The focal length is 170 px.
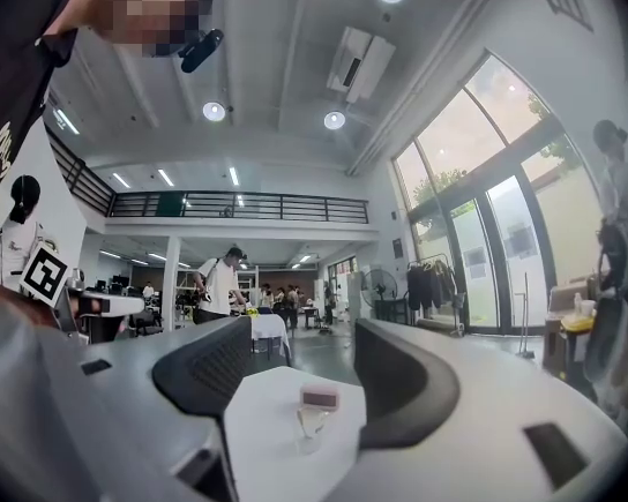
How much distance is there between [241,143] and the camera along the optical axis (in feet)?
15.15

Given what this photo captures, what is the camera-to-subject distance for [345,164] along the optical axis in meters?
5.40

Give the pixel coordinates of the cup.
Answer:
(306, 422)

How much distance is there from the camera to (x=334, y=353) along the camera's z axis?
3082 millimetres

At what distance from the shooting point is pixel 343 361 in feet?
8.73

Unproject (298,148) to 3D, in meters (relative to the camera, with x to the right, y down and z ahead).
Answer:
(-0.461, -3.321, 5.045)

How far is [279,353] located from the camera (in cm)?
295.4

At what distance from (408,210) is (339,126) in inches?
107.16

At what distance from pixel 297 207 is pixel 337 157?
7.876 feet

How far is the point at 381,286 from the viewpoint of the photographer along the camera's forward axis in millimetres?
3380

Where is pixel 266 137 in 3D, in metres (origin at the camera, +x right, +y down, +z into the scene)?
(-1.506, -3.659, 4.807)

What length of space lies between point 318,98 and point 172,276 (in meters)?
6.03

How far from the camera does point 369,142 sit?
4.10 m

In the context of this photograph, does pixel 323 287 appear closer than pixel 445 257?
No

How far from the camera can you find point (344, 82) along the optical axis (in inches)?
95.97

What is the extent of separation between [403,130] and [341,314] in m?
6.41

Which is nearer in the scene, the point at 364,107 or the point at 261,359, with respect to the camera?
the point at 261,359

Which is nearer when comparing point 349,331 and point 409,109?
point 409,109
